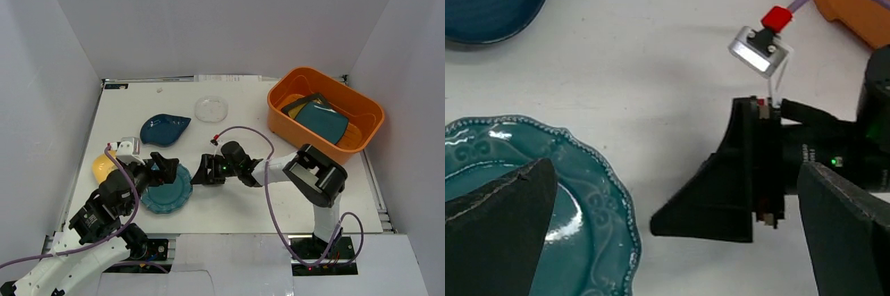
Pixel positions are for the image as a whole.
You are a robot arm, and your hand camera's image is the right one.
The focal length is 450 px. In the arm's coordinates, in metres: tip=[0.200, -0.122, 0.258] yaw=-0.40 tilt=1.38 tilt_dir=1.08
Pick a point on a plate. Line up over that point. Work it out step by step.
Plate: at (572, 267)
Going straight down, the gripper lands at: (556, 271)
Gap right in the image ~ 0.011 m
Gap up in the image ~ 0.005 m
Image right, in the arm's axes = (cos(yaw), sin(yaw)) = (cos(-0.40), sin(-0.40)) = (0.921, -0.389)
Image up, in the arm's axes = (-sin(yaw), cos(yaw)) = (0.389, 0.921)
Move = gap right * image right + gap up * image up = 0.011 * (0.921, -0.389) + 0.005 * (0.389, 0.921) = (0.012, 0.000) m
New position = tip + move = (0.200, -0.122) + (0.012, 0.000) = (0.212, -0.122) m
Distance to move = sqrt(0.012**2 + 0.000**2) = 0.012 m
Lined up already (within 0.02 m)? 0.012 < 0.02, so yes
